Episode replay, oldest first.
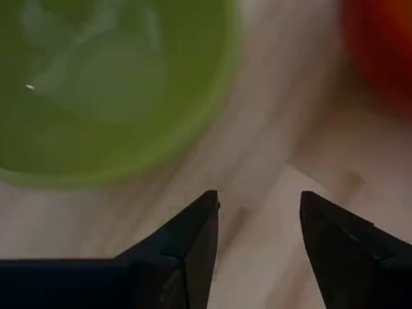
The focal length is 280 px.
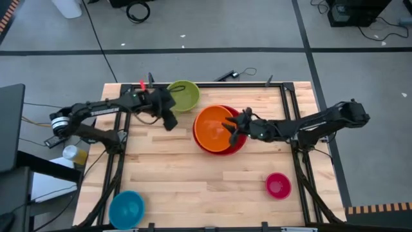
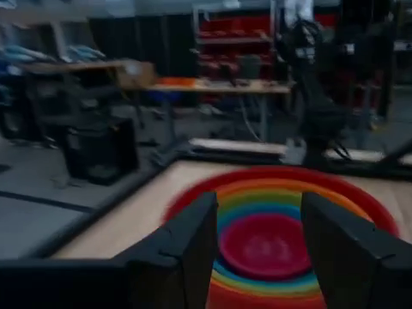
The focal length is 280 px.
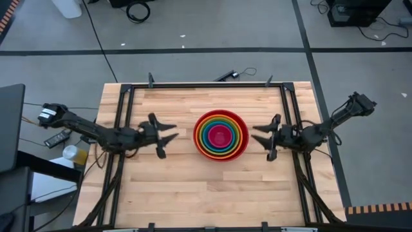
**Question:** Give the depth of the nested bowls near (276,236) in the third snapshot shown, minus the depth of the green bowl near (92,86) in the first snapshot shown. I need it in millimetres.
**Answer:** 146 millimetres

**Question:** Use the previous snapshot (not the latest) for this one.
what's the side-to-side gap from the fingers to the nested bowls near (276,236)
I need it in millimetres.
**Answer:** Right 38 millimetres

